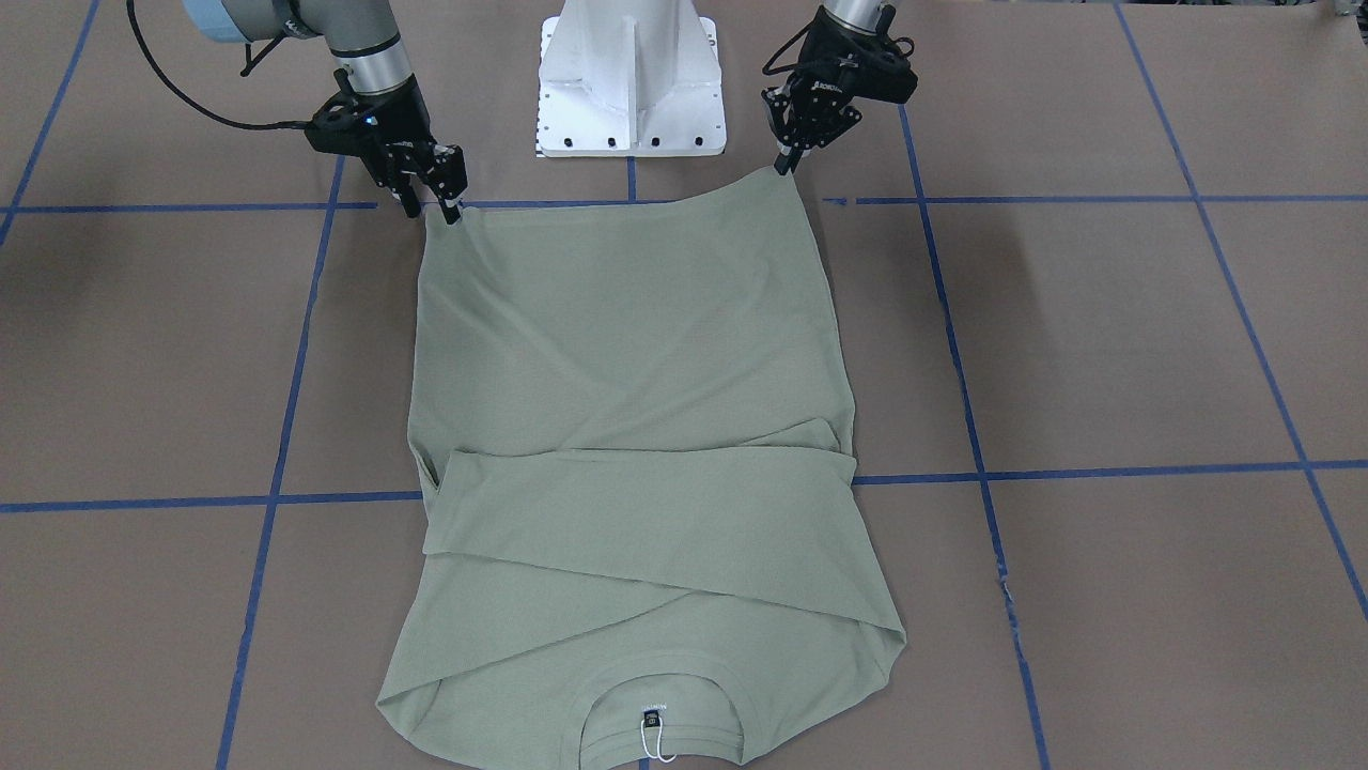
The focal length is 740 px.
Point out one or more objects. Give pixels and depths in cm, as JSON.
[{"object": "olive green long-sleeve shirt", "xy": [641, 544], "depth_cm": 79.9}]
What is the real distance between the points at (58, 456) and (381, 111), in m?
0.52
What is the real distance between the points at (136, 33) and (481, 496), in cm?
92.9
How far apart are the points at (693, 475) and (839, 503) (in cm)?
16.3
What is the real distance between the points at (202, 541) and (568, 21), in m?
0.76
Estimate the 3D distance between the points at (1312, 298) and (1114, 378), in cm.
32.6
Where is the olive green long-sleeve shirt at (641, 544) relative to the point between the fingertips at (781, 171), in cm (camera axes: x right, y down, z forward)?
-16.4, 43.3, -9.7
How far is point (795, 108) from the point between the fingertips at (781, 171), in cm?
8.8
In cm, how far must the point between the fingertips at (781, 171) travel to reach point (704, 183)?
15.1
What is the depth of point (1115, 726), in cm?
75.2
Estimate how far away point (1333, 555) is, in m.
0.84
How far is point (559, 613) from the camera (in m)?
0.77
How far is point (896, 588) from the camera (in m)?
0.80
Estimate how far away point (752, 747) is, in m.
0.72
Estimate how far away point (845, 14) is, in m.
0.74
